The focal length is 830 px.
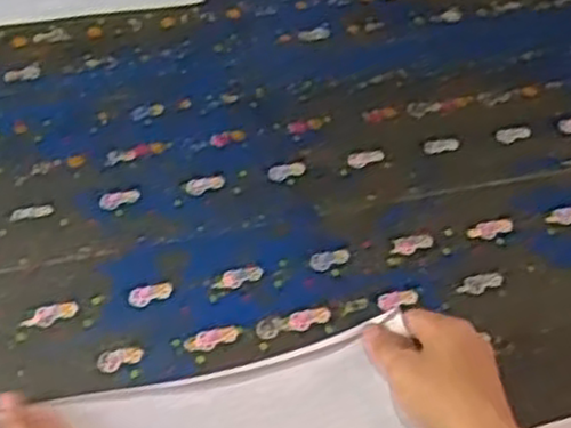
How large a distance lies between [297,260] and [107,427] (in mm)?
215

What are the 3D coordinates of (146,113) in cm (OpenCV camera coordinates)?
(-13.0, -9.2, 76.1)

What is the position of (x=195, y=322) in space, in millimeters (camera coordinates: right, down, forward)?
(-70, 83, 622)

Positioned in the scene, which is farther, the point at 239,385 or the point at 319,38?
the point at 319,38

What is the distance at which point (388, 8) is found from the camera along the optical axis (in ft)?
3.042

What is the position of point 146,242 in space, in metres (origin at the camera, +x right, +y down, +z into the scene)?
(-0.114, 0.023, 0.664)

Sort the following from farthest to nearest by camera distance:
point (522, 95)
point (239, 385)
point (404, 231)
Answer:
1. point (522, 95)
2. point (404, 231)
3. point (239, 385)

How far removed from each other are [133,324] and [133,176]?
0.497 feet

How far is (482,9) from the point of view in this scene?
95.6cm

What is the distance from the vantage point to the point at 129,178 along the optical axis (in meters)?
0.706

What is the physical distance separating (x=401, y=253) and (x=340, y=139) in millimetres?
135

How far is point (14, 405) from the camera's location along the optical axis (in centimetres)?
53.9

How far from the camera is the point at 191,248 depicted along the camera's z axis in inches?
26.31

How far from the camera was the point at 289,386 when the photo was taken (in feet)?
1.922

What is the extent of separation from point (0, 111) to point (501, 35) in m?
0.525

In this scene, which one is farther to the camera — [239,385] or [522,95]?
[522,95]

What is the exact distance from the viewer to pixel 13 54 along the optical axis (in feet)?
2.592

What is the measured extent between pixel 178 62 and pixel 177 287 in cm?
26.9

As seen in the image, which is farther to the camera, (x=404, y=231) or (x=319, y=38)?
(x=319, y=38)

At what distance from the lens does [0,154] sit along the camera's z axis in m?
0.703

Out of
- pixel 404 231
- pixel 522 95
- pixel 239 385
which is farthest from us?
pixel 522 95

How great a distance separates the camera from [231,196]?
2.340 ft

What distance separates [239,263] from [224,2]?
34.2cm
